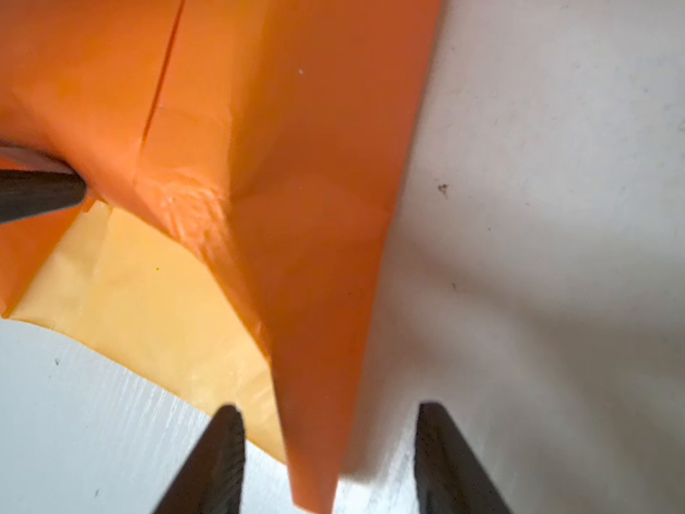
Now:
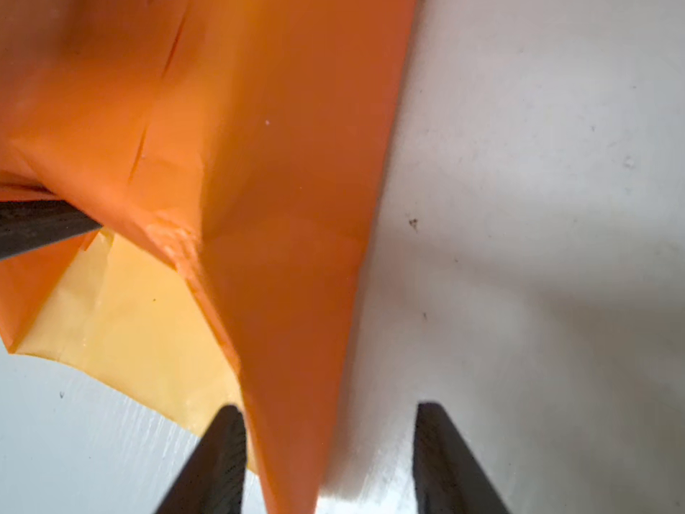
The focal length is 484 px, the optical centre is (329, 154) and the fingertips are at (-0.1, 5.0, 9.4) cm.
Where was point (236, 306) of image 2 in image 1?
[262, 271]
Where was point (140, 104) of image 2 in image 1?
[155, 47]
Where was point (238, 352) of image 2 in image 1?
[263, 317]
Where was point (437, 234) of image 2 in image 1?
[468, 200]
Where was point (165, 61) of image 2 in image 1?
out of view
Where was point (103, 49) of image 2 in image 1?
out of view
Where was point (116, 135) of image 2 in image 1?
[127, 81]
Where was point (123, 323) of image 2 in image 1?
[124, 292]
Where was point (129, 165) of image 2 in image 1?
[143, 115]
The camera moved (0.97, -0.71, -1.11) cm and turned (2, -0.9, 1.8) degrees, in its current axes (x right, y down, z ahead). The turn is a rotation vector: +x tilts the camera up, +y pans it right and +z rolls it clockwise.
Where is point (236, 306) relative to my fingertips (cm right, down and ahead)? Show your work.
Same point in image 1: (262, 271)
Lens distortion: small
Without the rotation = (262, 271) rotated by (-2, 0.9, -1.8) degrees = (273, 291)
Shift in x = 273 − 236 = 37 px
Pixels from centre = 273 − 329 = -56 px
Depth = (focal length × move right − pixels from centre × move ahead) ÷ shift = (484 × 0.97 − (-56) × (-1.11)) ÷ 37 = (469.48 − 62.16) ÷ 37 = 407.32 ÷ 37 = 11.0 cm
Right of the camera ≈ -2.1 cm
Down from the camera ≈ 3.2 cm
From the fingertips = (right, down, depth) − fingertips = (-2.1, 3.2, 11.0) − (-0.1, 5.0, 9.4) = (-2.0, -1.8, 1.6) cm
Would closing now pinch that exact spot? no
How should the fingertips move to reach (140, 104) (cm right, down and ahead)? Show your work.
Same point in image 1: (155, 47)
Lens distortion: small
Without the rotation = (155, 47) rotated by (-2, 0.9, -1.8) degrees = (162, 70)
Shift in y = 70 − 104 = -34 px
Pixels from centre = 70 − 154 = -84 px
Depth = (focal length × move down − pixels from centre × move ahead) ÷ shift = (484 × (-0.71) − (-84) × (-1.11)) ÷ (-34) = (-343.64 − 93.24) ÷ (-34) = -436.88 ÷ (-34) = 12.8 cm
Right of the camera = (x − centre x) × depth ÷ focal length = (140 − 329) × 12.8 ÷ 484 = -5.0 cm
Down from the camera = (y − centre y) × depth ÷ focal length = (104 − 154) × 12.8 ÷ 484 = -1.3 cm
From the fingertips = (right, down, depth) − fingertips = (-5.0, -1.3, 12.8) − (-0.1, 5.0, 9.4) = (-4.9, -6.3, 3.4) cm
Would closing now pinch that exact spot? no
